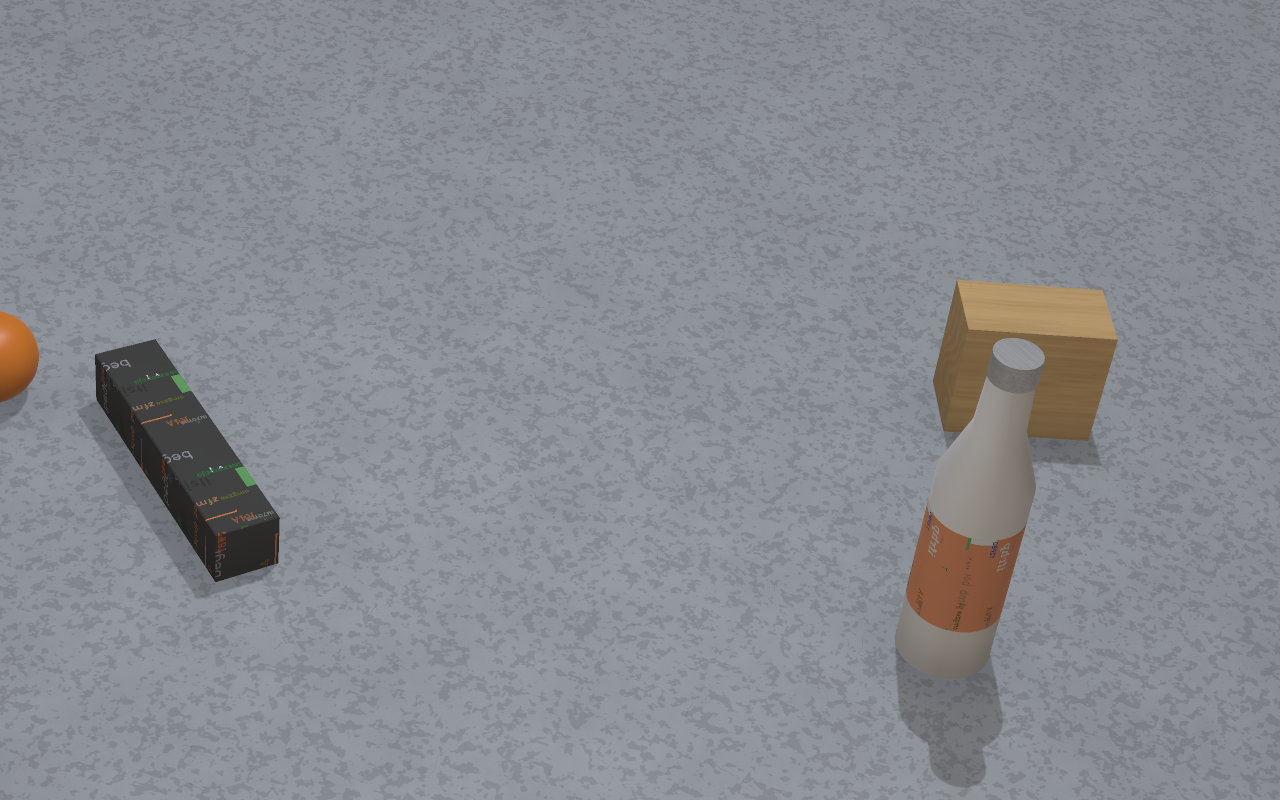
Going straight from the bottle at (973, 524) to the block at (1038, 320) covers 0.3 m.
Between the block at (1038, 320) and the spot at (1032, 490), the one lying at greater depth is the block at (1038, 320).
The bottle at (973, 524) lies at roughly 1.4 m from the camera.
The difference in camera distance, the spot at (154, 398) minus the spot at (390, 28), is -0.5 m.
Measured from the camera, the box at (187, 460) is 1.5 m away.
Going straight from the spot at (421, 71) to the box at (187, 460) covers 0.6 m.
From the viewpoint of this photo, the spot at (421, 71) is 2.0 m away.
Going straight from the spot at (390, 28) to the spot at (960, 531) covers 0.8 m.
